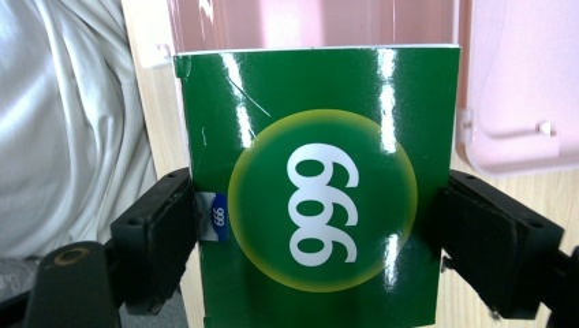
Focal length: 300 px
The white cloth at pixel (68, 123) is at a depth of 31.5 cm.
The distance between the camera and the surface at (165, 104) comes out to 28.9 cm.
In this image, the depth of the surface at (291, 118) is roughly 8.1 cm.
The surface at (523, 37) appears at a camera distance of 28.2 cm.
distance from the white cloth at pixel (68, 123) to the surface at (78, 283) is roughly 33.3 cm
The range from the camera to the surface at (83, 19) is 32.2 cm.
